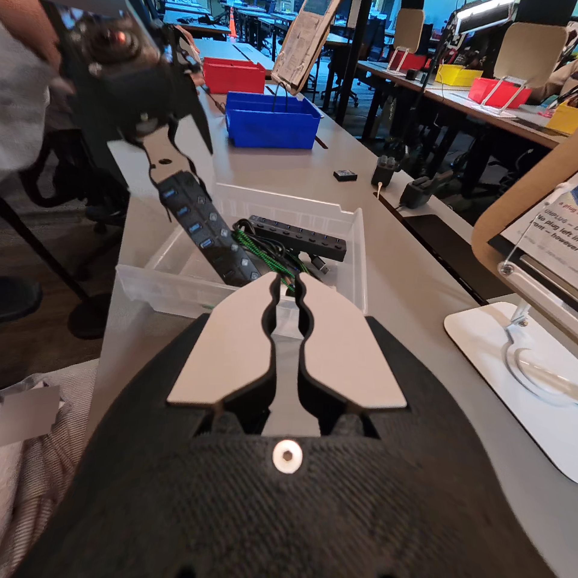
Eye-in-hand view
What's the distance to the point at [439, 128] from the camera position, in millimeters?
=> 2112 millimeters
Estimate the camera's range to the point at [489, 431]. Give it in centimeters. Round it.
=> 29 centimeters
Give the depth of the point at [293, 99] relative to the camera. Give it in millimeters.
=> 884 millimeters
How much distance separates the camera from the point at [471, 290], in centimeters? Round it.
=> 45 centimeters
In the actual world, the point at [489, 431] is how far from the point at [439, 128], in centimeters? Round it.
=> 263 centimeters
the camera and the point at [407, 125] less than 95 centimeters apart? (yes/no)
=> no
